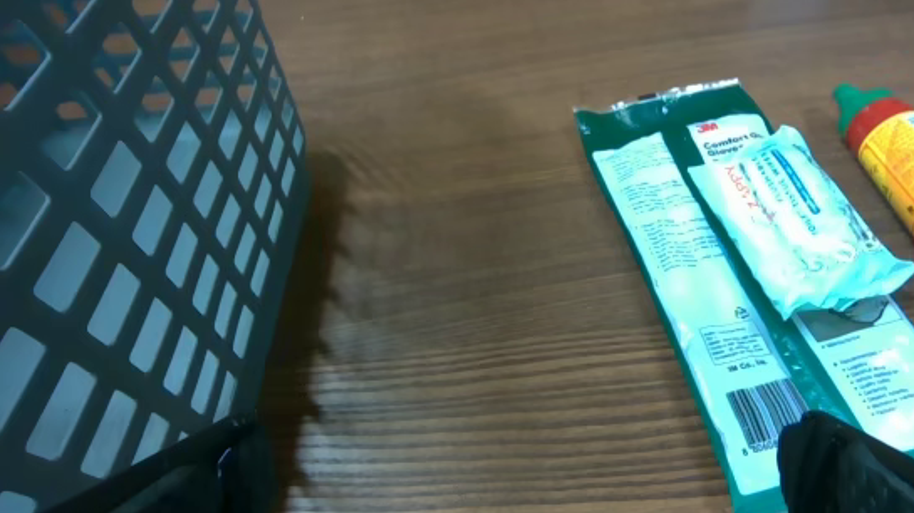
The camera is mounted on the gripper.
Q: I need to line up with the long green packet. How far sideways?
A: Right: 16.4 cm
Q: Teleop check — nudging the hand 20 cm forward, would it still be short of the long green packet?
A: Nope
